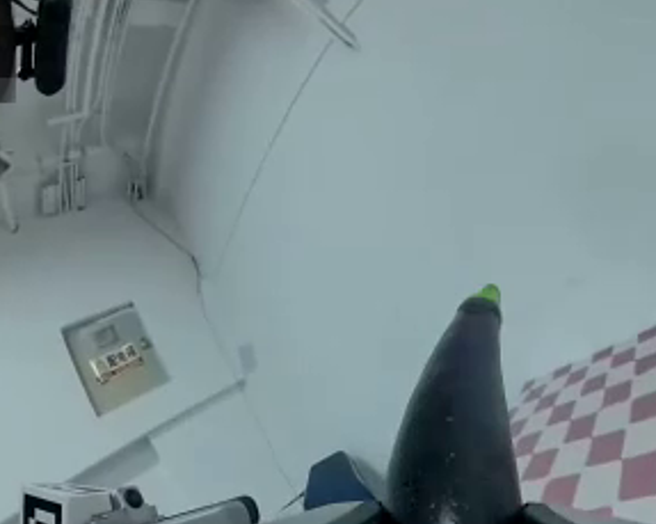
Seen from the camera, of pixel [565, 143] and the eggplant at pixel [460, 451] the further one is pixel [565, 143].
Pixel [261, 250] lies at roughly 1.79 m from the camera.
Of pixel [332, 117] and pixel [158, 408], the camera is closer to pixel [332, 117].
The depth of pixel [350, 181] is 1.26 m.
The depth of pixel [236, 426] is 2.24 m.
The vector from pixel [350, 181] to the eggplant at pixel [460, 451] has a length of 1.22 m.
